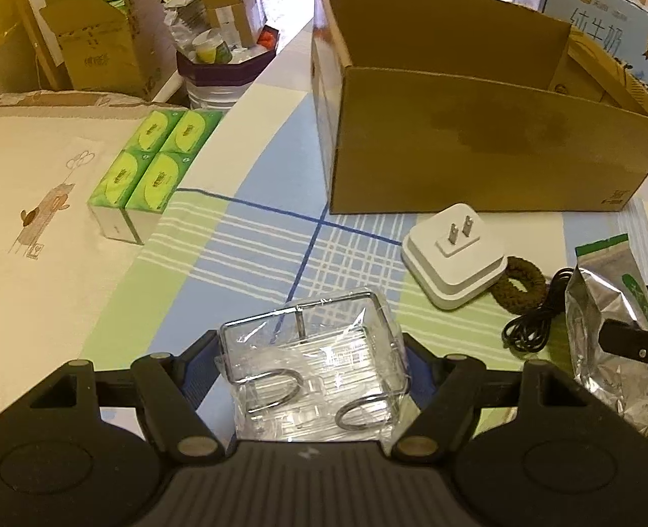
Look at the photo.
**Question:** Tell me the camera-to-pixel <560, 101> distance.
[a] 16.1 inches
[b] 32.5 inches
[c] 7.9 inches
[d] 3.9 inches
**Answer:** [c] 7.9 inches

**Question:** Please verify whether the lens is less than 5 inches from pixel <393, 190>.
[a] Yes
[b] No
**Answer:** [b] No

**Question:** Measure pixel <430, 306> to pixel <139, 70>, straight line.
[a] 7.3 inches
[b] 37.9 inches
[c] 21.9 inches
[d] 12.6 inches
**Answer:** [b] 37.9 inches

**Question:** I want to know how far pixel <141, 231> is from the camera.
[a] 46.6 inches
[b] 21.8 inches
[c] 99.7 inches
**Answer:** [b] 21.8 inches

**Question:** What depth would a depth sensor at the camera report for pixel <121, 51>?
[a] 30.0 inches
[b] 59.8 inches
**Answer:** [a] 30.0 inches

